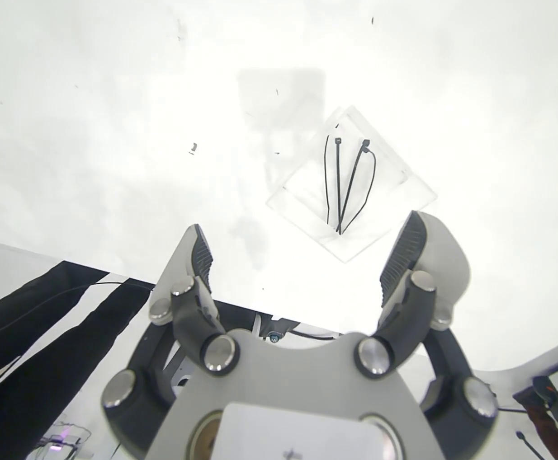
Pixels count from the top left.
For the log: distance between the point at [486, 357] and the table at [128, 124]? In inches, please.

About 21.3 inches

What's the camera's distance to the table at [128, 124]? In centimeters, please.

About 18.5 centimeters

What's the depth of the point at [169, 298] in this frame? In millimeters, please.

About 86 millimeters

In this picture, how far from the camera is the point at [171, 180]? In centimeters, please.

About 21.0 centimeters

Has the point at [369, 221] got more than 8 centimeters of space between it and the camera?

Yes

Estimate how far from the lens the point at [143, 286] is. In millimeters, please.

About 927 millimeters

